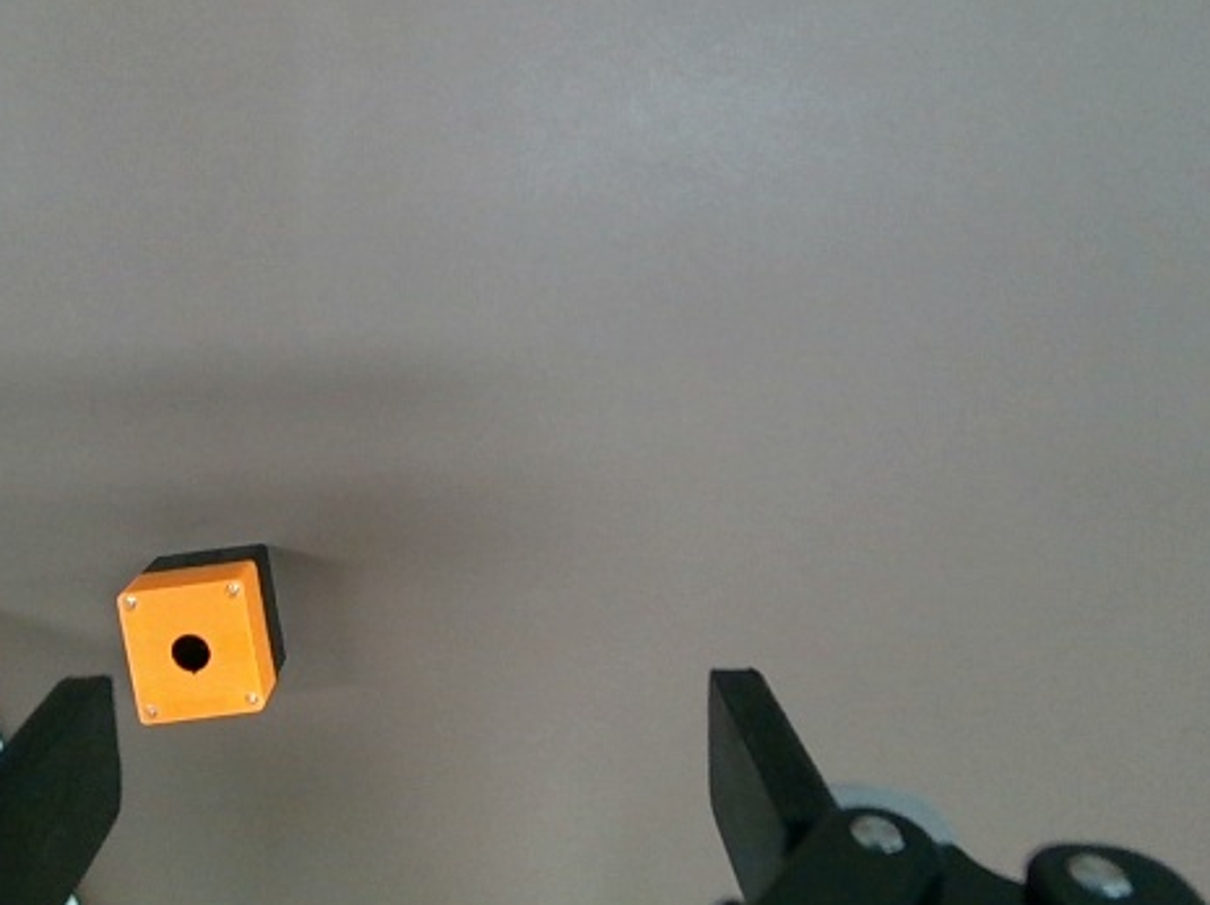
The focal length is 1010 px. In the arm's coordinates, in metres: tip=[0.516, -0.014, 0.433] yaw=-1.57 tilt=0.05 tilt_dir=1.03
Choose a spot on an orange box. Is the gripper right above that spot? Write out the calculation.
Orange box: at (199, 615)
Where the gripper would land: (485, 354)
Error right in the image ≈ -0.159 m
Error up in the image ≈ -0.137 m
Image right, in the arm's axes = (cos(yaw), sin(yaw)) = (cos(-1.57), sin(-1.57)) = (0.001, -1.000)
Image up, in the arm's axes = (-sin(yaw), cos(yaw)) = (1.000, 0.001)
Move = error right · image right + error up · image up = -0.159 · (0.001, -1.000) + (-0.137) · (1.000, 0.001) = (-0.137, 0.159) m
Goal = tip + move = (0.516, -0.014) + (-0.137, 0.159) = (0.379, 0.145) m
Distance to move = √((-0.137)² + 0.159²) = 0.210 m
Lined up (within 0.02 m)? 0.210 ≥ 0.02, so no
